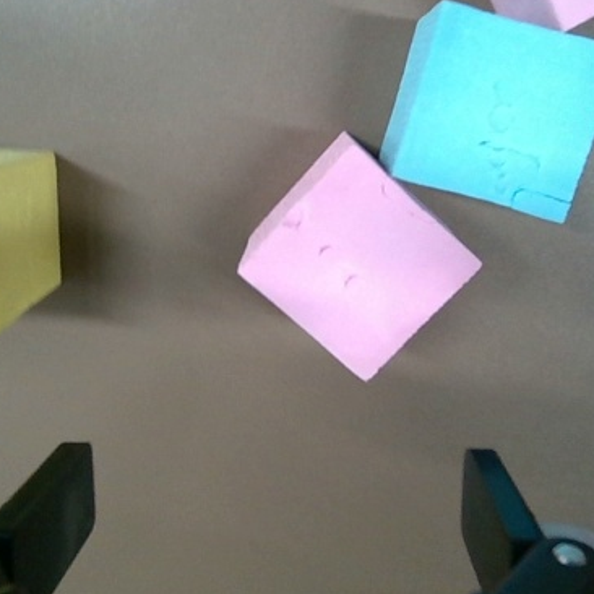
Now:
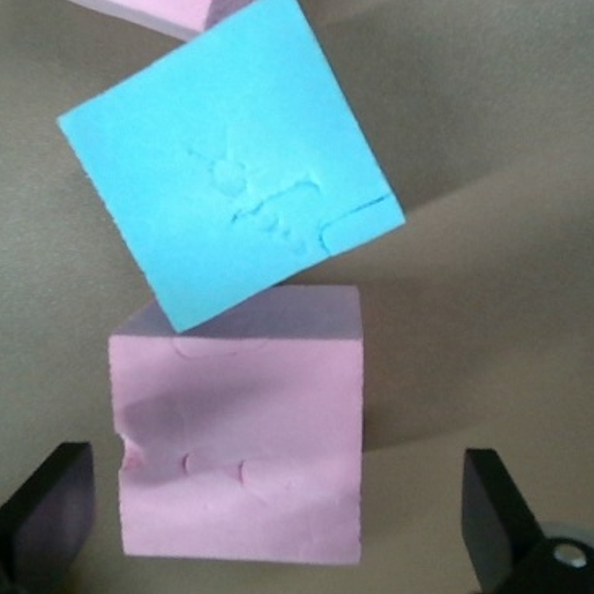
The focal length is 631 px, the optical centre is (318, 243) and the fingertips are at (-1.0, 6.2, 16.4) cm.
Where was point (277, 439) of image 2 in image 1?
[387, 279]
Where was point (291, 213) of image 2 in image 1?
[513, 167]
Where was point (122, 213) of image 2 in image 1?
[431, 86]
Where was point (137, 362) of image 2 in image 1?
[353, 171]
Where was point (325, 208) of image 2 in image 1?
[531, 180]
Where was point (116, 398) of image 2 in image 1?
[321, 181]
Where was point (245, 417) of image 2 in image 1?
[382, 253]
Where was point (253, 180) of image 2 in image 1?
[511, 133]
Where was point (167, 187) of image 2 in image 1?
[465, 94]
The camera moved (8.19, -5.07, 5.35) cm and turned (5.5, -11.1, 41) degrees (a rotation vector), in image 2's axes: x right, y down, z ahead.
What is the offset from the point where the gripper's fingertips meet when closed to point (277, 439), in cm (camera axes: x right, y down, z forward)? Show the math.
Same point in image 1: (387, 279)
Lens distortion: small
With the camera's turn undone = (387, 279) rotated by (-5.5, 11.1, -41) degrees = (534, 238)
Parallax in x = 534 − 277 = 257 px
Pixels from centre = 534 − 318 = 216 px
Depth = (focal length × move right − pixels from centre × move ahead) / parallax = (631 × 8.19 − 216 × 5.35) / 257 = (5167.89 − 1155.6) / 257 = 4012.29 / 257 = 15.6 cm
Right of the camera = (x − centre x) × depth / focal length = (277 − 318) × 15.6 / 631 = -1.0 cm
Down from the camera = (y − centre y) × depth / focal length = (439 − 243) × 15.6 / 631 = 4.8 cm
From the fingertips = (right, down, depth) − fingertips = (-1.0, 4.8, 15.6) − (-1.0, 6.2, 16.4) = (0.0, -1.4, -0.8) cm
Between the fingers? maybe
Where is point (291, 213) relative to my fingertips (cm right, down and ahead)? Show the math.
Same point in image 1: (513, 167)
Lens distortion: small
With the camera's turn undone = (513, 167) rotated by (-5.5, 11.1, -41) degrees = (556, 62)
Parallax in x = 556 − 291 = 265 px
Pixels from centre = 556 − 318 = 238 px
Depth = (focal length × move right − pixels from centre × move ahead) / parallax = (631 × 8.19 − 238 × 5.35) / 265 = (5167.89 − 1273.3) / 265 = 3894.59 / 265 = 14.7 cm
Right of the camera = (x − centre x) × depth / focal length = (291 − 318) × 14.7 / 631 = -0.6 cm
Down from the camera = (y − centre y) × depth / focal length = (213 − 243) × 14.7 / 631 = -0.7 cm
From the fingertips = (right, down, depth) − fingertips = (-0.6, -0.7, 14.7) − (-1.0, 6.2, 16.4) = (0.4, -6.9, -1.7) cm
Between the fingers? no
